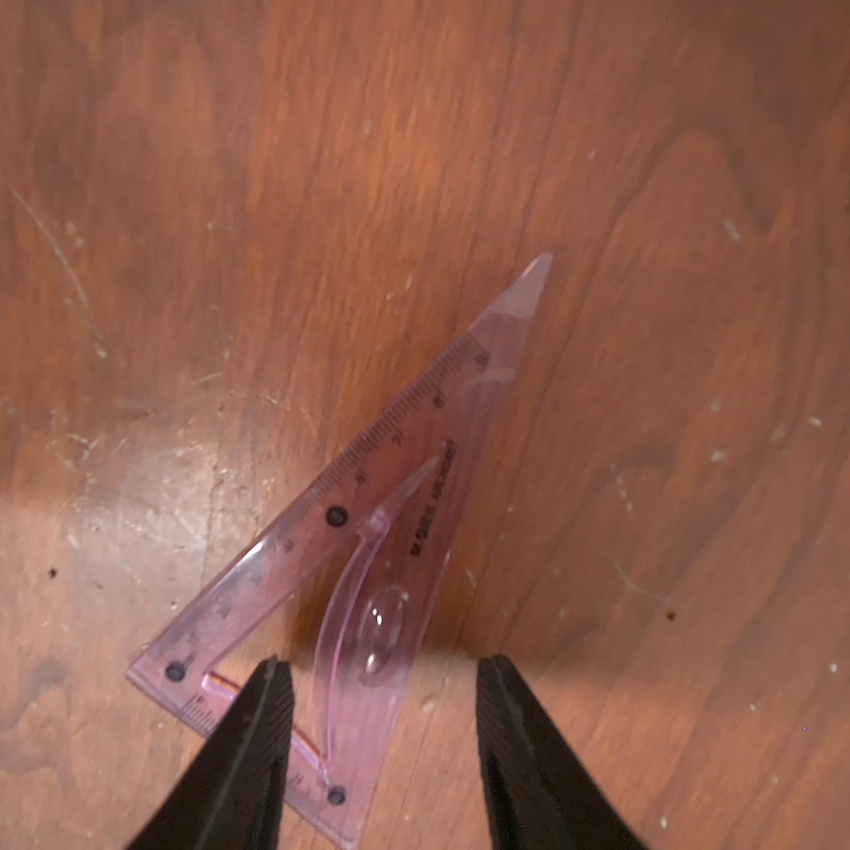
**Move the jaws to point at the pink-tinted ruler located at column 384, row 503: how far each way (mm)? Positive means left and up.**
(2, 33)

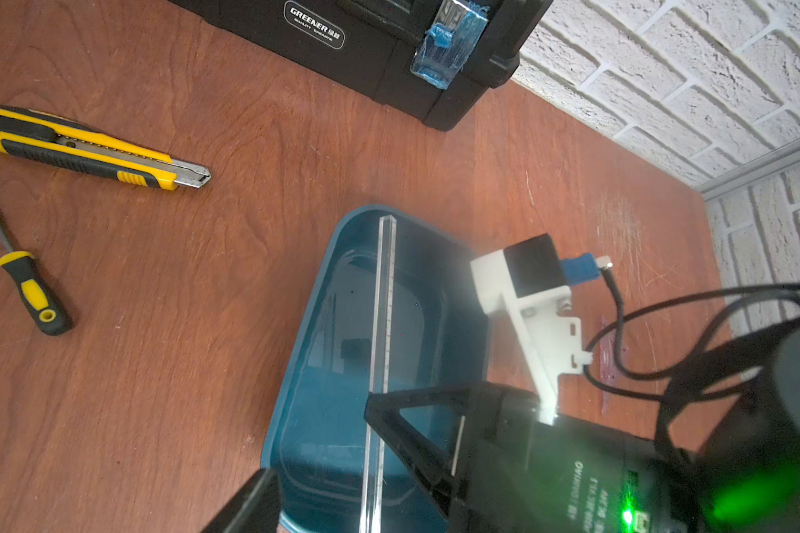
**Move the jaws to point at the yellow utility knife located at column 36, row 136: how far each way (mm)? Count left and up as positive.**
(265, 77)

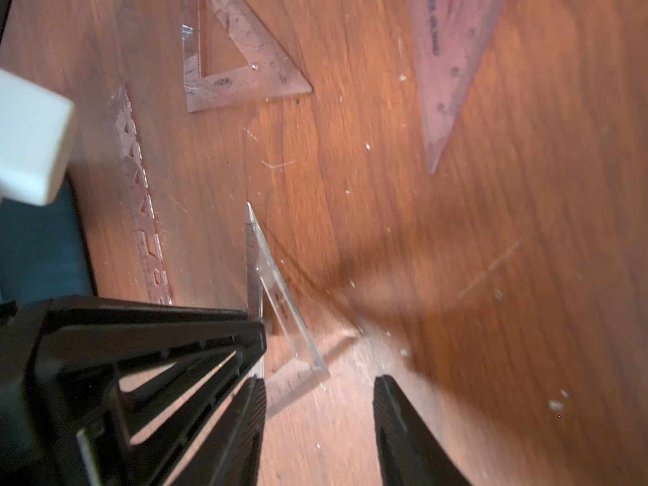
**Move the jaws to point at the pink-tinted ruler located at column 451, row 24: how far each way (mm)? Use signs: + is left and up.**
(-37, 105)

